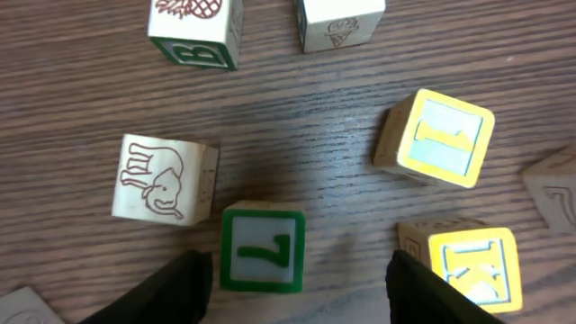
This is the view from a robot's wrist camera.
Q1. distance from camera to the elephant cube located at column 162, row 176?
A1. 10.6 centimeters.

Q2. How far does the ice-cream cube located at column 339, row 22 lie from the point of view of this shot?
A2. 11.2 centimeters.

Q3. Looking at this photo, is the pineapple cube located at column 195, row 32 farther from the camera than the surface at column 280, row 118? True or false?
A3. False.

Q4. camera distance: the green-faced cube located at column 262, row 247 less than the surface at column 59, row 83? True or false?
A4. True.

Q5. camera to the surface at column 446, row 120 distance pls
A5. 10.5 centimeters.

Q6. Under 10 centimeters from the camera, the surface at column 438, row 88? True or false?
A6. False.

